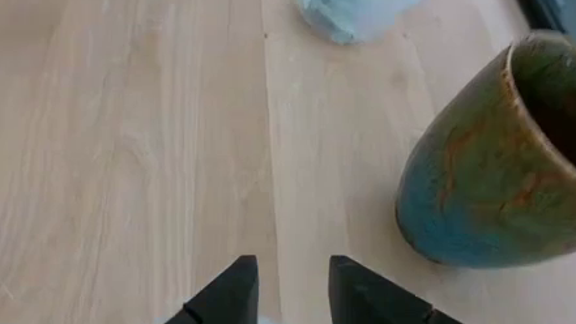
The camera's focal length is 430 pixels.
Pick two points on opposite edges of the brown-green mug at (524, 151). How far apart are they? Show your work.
True size ≈ 9.3 cm
Endpoints: (494, 59), (559, 254)
Size in the image = √((559 - 494)² + (254 - 59)²) = 206 px
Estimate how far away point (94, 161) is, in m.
0.229
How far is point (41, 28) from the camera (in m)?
0.261
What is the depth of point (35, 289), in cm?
19.2
